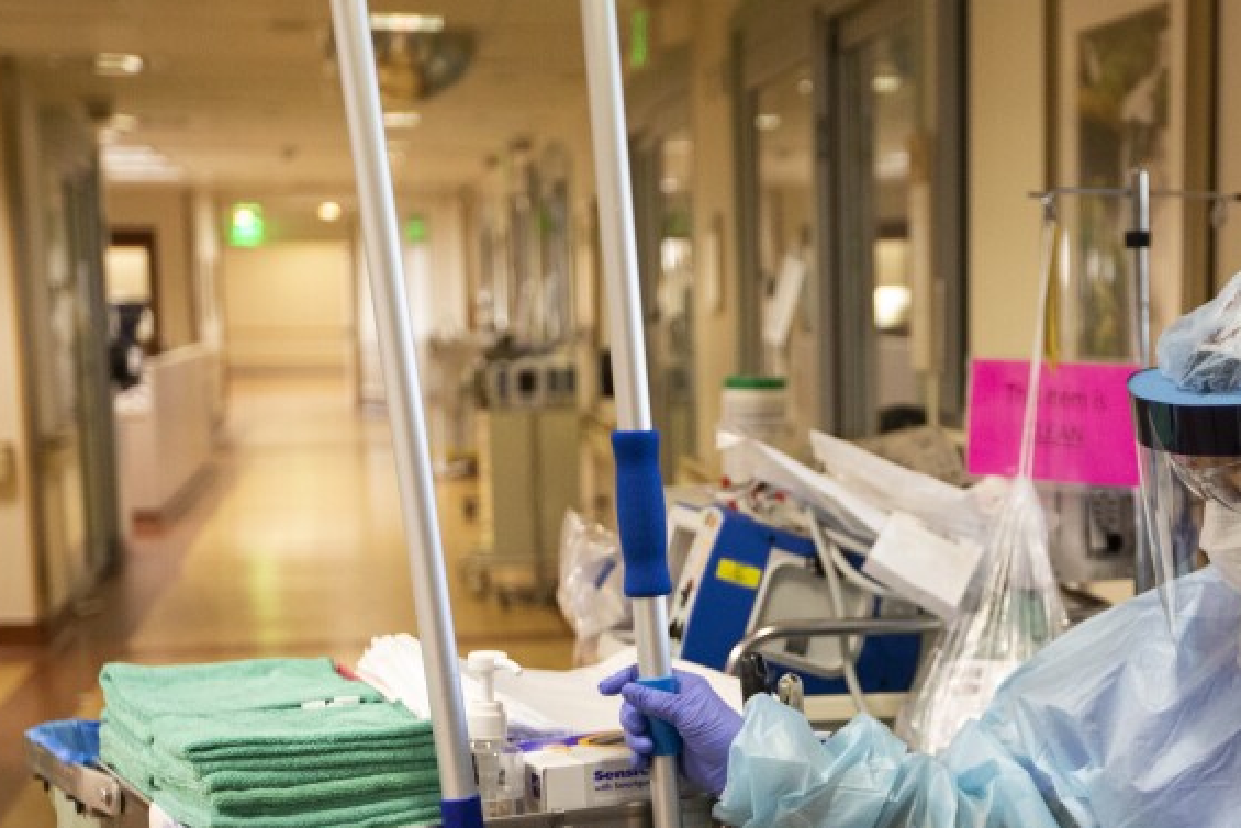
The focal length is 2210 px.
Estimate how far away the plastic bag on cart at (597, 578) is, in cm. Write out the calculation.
Endpoints: (571, 510), (596, 661)
True size ≈ 20.8 cm
Apparent size = √((596 − 571)² + (661 − 510)²) = 153 px
Depth = focal length × true size / apparent size = 2210 × 20.8 / 153 = 300.4 cm
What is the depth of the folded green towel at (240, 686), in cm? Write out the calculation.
Endpoints: (101, 694), (373, 686)
True size ≈ 24.0 cm
Apparent size = √((373 − 101)² + (694 − 686)²) = 272 px
Depth = focal length × true size / apparent size = 2210 × 24.0 / 272 = 195.0 cm
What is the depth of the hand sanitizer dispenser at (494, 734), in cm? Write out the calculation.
Endpoints: (488, 650), (502, 817)
True size ≈ 13.8 cm
Apparent size = √((502 − 488)² + (817 − 650)²) = 168 px
Depth = focal length × true size / apparent size = 2210 × 13.8 / 168 = 181.5 cm
